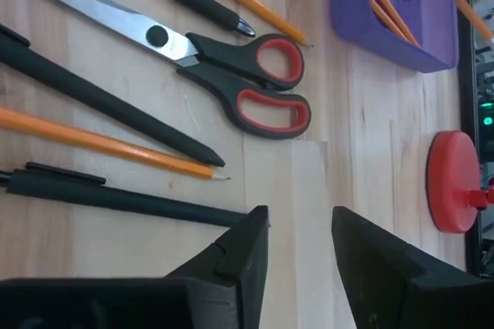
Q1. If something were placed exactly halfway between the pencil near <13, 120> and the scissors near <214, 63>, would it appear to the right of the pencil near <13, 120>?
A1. yes

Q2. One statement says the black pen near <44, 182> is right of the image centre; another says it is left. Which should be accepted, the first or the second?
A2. the second

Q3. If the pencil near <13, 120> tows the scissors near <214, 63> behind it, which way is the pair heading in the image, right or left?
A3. left

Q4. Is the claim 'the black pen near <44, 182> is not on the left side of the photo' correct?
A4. no

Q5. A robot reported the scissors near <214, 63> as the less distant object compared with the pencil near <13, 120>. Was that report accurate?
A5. no

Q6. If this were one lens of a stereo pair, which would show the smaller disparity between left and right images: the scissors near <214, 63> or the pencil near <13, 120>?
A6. the scissors

